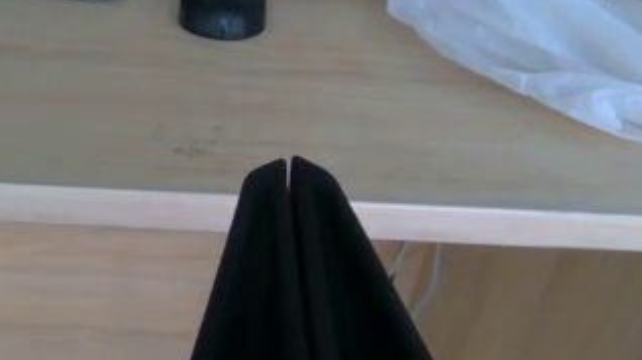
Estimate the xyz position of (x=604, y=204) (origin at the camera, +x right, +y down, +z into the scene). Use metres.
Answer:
(0.113, 0.011, 0.285)

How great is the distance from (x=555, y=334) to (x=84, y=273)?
22.99 inches

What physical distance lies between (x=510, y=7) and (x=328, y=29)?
107 mm

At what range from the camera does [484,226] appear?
10.77 inches

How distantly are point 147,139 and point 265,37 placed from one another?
12.7 cm

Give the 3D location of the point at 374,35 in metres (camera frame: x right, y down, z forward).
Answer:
(0.029, -0.084, 0.402)

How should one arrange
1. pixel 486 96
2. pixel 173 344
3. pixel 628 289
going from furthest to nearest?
pixel 173 344, pixel 628 289, pixel 486 96

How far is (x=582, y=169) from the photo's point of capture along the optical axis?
307 millimetres

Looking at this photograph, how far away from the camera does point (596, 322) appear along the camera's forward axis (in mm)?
545

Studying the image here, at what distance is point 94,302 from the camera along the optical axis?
891 millimetres

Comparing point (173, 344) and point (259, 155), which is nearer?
point (259, 155)

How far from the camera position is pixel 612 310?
1.732 ft

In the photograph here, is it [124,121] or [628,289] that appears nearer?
[124,121]

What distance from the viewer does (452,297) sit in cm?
78.9

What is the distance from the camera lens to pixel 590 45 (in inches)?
13.03

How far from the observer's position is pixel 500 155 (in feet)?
1.010

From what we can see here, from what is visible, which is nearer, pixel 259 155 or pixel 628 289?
pixel 259 155

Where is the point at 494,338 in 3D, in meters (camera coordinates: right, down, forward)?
(0.174, 0.164, 0.697)

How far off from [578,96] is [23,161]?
0.827 ft

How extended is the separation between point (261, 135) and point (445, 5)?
13.5cm

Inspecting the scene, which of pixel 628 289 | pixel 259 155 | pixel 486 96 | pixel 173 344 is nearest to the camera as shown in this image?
pixel 259 155

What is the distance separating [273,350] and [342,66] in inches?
11.78

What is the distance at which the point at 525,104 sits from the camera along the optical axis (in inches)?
13.92
